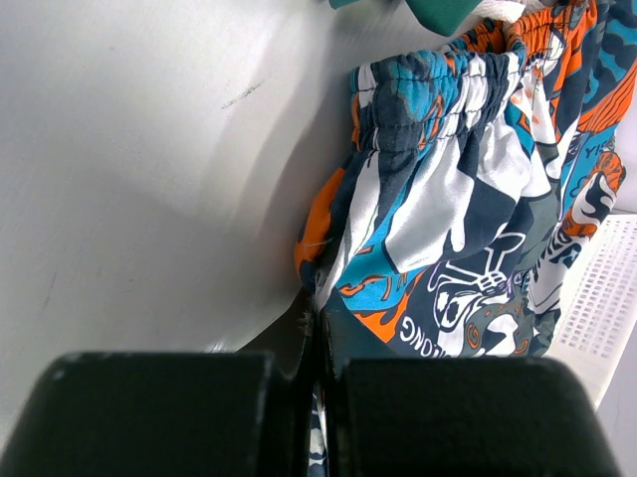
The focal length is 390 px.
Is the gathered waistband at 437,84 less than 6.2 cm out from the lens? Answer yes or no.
no
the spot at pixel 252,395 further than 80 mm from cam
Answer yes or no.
no
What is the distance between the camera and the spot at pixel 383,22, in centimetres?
13.9 cm.
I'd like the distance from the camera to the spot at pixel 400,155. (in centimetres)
Close to 12.6 cm.
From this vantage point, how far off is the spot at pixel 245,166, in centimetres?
The depth is 11.6 cm.
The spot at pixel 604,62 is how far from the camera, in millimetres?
Roughly 210 mm from the viewpoint.
